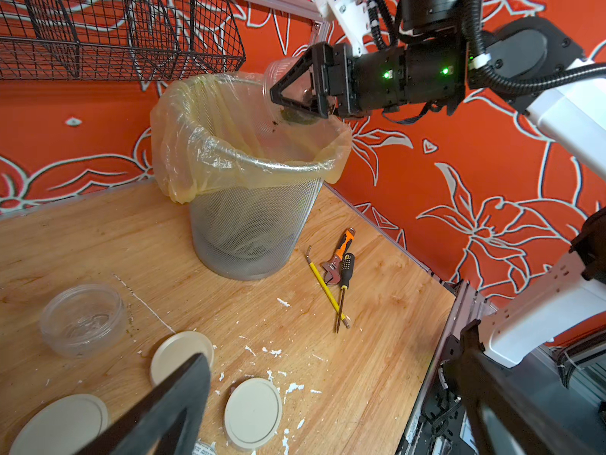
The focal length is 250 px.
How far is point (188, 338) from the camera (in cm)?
39.8
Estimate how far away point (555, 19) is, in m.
0.48
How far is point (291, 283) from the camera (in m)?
0.55
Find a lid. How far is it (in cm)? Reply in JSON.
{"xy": [253, 411], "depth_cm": 36.8}
